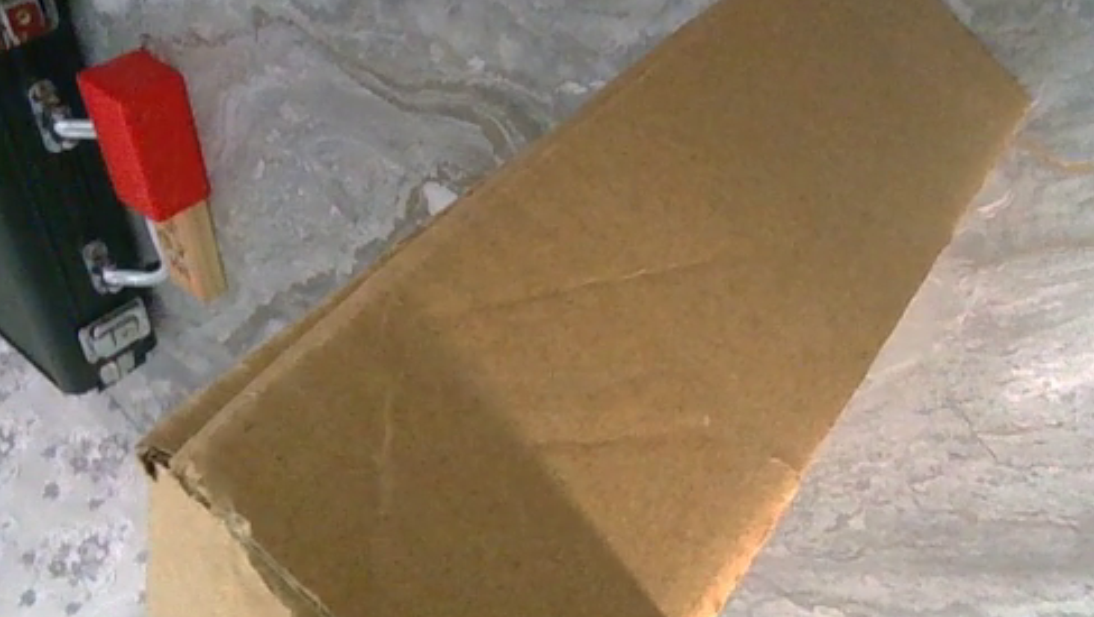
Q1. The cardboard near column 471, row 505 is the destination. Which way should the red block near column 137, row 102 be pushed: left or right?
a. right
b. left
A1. a. right

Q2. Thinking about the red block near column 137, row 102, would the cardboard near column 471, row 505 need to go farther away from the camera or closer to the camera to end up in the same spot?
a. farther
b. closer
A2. a. farther

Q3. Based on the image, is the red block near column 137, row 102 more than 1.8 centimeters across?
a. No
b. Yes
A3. b. Yes

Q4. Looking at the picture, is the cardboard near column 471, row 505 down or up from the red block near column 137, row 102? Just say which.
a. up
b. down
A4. b. down

